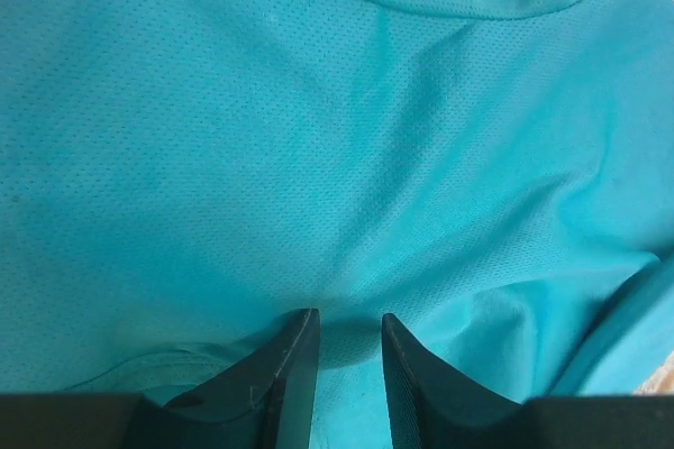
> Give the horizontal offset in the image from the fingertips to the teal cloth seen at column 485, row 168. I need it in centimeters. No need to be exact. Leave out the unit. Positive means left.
-5
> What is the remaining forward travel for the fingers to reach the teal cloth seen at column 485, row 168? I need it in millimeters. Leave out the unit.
56
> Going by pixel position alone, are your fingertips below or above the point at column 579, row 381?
above
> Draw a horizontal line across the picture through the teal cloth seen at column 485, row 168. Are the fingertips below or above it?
below
